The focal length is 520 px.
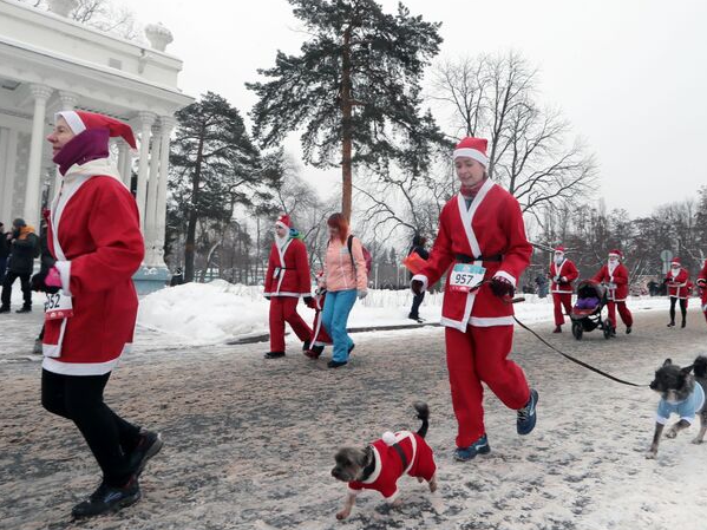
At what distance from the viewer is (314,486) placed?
2948mm

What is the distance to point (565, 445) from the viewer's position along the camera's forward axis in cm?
379

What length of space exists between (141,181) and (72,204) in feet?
65.1

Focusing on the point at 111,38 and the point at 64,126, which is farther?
the point at 111,38

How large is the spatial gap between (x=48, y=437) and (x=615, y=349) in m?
9.34

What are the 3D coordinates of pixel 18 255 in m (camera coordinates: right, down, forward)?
(-6.82, -0.19, 10.43)

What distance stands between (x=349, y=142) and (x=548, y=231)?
23940 mm

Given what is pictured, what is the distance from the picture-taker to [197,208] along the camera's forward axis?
34.5m

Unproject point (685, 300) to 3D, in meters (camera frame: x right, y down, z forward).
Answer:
(9.37, 0.99, 15.18)

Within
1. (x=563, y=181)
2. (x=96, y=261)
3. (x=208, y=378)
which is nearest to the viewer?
(x=96, y=261)

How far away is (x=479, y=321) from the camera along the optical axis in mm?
3378

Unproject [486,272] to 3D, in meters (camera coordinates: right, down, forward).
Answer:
(0.88, 0.04, 3.49)

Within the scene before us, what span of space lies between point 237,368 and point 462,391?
4075 millimetres

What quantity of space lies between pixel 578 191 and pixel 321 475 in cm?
3385

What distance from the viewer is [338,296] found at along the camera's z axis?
7.11 metres

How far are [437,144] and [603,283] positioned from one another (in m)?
12.9

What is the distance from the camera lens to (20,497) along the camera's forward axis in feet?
9.11

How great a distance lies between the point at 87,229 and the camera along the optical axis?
8.05ft

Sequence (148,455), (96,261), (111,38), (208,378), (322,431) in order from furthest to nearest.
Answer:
1. (111,38)
2. (208,378)
3. (322,431)
4. (148,455)
5. (96,261)

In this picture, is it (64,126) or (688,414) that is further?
(688,414)

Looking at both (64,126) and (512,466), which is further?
(512,466)

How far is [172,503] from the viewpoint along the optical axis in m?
2.70

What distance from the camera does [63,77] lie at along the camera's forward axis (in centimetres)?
1940
